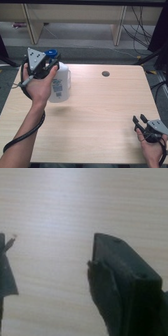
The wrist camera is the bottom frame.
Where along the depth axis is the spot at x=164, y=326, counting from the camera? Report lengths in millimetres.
74 millimetres
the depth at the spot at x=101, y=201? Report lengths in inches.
12.2 inches
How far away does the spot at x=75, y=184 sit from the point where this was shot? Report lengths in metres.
0.338 metres
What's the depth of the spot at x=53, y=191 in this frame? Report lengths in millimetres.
320 millimetres
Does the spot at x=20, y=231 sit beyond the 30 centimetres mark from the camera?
No
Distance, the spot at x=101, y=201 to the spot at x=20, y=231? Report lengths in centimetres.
10.4 centimetres
